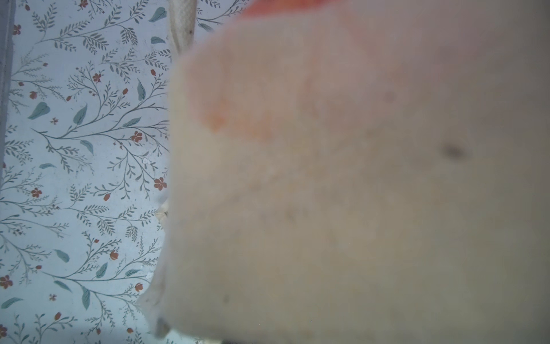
The depth of the point at (x=155, y=140) is 292 millimeters.
The camera is separated from the point at (x=106, y=297) by 278 millimeters.
Between the point at (x=118, y=135) and the point at (x=128, y=290), the distance is 214 millimeters.
As the crow flies, the point at (x=139, y=176) to the point at (x=155, y=140) is 56 millimeters.
Seen from the camera, the point at (x=139, y=176) lies at a depth of 289 millimeters.
The point at (x=128, y=290) lies at roughly 279 millimeters from the camera.
The depth at the point at (x=58, y=177) is 285 millimeters.
